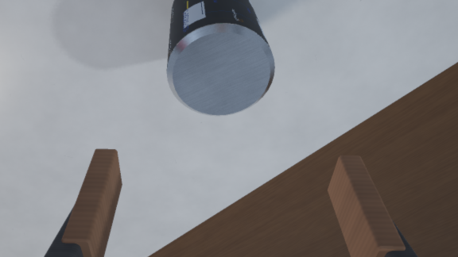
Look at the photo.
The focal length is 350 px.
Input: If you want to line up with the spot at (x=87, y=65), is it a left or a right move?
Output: Left.
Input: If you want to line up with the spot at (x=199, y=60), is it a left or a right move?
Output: Left.
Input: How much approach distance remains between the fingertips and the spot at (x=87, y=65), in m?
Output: That'd be 0.219 m.
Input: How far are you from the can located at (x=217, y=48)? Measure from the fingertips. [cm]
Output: It's 11.6 cm.
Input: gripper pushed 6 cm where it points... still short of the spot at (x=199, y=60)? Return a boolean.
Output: true
